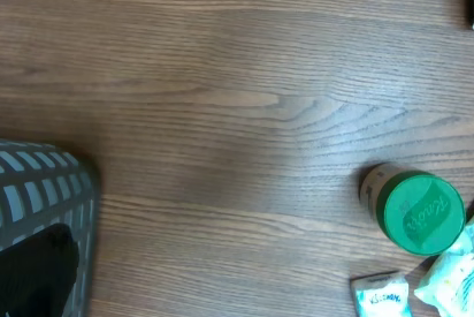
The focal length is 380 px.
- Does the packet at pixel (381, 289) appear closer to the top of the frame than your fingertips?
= no
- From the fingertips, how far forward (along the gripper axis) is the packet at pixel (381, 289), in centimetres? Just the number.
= 17.3
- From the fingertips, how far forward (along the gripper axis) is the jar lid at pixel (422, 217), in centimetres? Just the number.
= 16.0
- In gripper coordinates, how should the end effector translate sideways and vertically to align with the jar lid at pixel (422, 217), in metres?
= right by 0.131, then down by 0.132
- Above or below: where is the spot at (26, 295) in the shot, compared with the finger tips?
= below
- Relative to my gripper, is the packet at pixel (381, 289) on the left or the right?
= right
